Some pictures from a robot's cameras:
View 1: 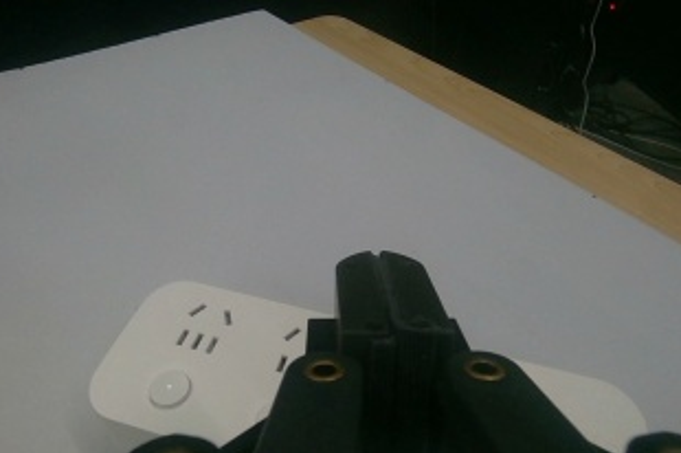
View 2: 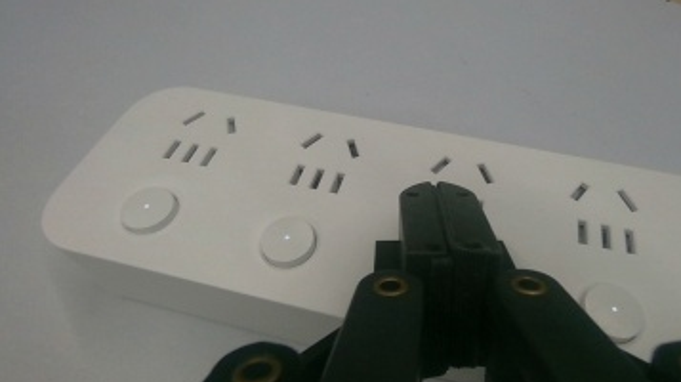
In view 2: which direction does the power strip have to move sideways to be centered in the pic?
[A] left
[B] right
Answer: B
